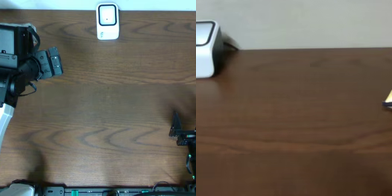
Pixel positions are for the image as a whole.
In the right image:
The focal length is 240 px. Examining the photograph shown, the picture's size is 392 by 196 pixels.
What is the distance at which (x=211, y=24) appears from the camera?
0.537 metres

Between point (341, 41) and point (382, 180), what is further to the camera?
point (341, 41)

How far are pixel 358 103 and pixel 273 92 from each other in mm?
155

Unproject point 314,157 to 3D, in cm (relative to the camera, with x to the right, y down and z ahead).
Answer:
(2.7, 7.7, 31.8)

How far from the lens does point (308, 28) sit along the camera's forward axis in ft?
1.928

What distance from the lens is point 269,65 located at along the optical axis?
1.800 ft

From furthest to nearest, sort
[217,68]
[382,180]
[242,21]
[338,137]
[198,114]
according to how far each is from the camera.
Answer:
1. [242,21]
2. [217,68]
3. [198,114]
4. [338,137]
5. [382,180]

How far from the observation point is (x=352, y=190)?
274 millimetres

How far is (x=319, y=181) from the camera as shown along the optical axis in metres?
0.287

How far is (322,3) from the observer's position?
553 mm

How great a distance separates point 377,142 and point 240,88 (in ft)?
0.886

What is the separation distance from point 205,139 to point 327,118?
184mm

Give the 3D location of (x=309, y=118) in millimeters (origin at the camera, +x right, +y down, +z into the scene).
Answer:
(25, 33, 383)

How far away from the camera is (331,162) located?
1.012ft

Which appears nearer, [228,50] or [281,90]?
[281,90]

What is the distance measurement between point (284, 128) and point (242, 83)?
0.164 meters

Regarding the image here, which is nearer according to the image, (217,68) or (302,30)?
(217,68)

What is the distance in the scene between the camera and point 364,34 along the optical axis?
0.589 m

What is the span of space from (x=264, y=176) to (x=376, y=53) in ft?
1.351

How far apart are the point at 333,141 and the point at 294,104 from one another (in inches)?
4.18

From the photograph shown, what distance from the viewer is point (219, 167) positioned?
0.316m

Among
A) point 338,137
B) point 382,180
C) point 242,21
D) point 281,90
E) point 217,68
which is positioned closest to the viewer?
point 382,180

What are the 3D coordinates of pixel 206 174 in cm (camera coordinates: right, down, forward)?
(-10.8, 9.4, 30.9)
